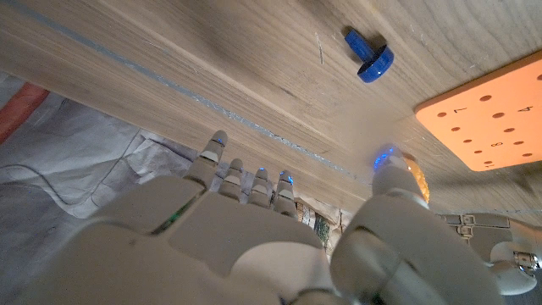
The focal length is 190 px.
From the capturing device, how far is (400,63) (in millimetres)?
211

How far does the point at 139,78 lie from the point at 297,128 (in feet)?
0.95

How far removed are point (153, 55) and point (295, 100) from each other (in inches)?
8.50

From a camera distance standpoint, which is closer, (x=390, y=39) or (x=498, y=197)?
(x=390, y=39)

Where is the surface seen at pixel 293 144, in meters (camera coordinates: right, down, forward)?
(0.043, -0.030, 0.420)

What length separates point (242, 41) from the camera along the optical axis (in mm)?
228

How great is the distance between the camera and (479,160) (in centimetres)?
31.2

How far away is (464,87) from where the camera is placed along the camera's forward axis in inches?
8.51

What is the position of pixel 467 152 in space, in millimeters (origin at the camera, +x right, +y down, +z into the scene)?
(308, -9, 301)

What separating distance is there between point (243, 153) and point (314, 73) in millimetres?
316

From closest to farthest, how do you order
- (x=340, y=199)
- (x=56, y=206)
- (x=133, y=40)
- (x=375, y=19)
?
(x=375, y=19) → (x=133, y=40) → (x=56, y=206) → (x=340, y=199)

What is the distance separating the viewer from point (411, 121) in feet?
0.94

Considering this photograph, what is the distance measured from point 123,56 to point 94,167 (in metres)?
0.30

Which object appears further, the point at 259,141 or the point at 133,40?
the point at 259,141

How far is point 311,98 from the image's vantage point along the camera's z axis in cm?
28.6

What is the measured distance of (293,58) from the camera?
235 millimetres

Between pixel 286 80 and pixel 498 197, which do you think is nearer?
pixel 286 80

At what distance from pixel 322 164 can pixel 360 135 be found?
0.15m

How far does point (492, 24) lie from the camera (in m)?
0.17

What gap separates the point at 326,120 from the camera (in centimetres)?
32.4

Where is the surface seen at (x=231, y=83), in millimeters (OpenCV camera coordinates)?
(-66, -108, 293)

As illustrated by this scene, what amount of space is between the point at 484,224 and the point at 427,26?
0.40m

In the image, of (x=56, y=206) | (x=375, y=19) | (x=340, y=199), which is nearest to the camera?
(x=375, y=19)
